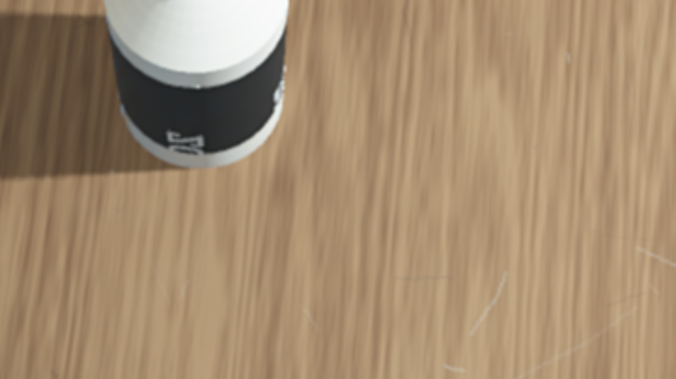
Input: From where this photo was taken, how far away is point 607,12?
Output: around 787 millimetres
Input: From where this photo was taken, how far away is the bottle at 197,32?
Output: around 659 millimetres
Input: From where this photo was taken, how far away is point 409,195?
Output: around 754 millimetres
